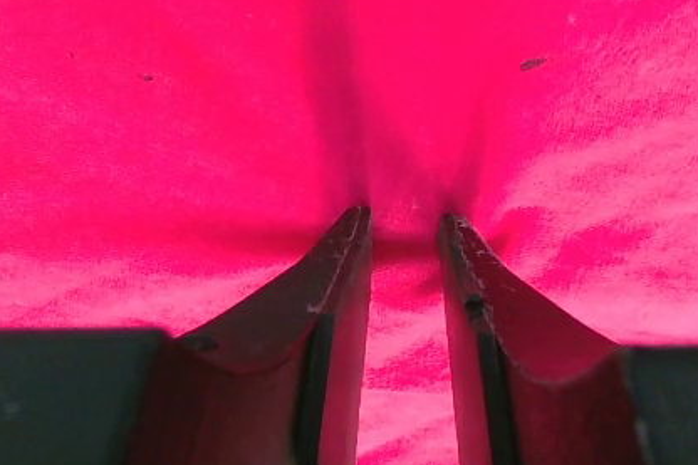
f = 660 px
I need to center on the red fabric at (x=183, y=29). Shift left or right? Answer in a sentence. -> Measured against the claw, the red fabric at (x=183, y=29) lies left.
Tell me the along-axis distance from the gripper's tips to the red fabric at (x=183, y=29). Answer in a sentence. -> For the fingertips to be even with the red fabric at (x=183, y=29), the arm must advance 0.013 metres.
